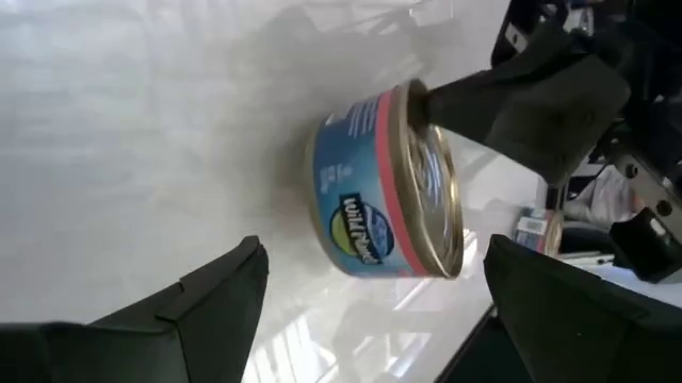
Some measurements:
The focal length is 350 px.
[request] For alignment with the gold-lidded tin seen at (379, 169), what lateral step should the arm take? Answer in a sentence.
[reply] That's 0.3 cm right.
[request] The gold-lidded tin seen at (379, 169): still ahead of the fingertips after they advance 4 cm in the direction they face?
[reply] no
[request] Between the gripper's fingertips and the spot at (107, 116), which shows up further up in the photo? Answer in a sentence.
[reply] The spot at (107, 116) is further up in the photo.
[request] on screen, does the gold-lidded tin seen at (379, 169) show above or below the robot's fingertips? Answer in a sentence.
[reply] In the photo, the gold-lidded tin seen at (379, 169) is above the robot's fingertips.
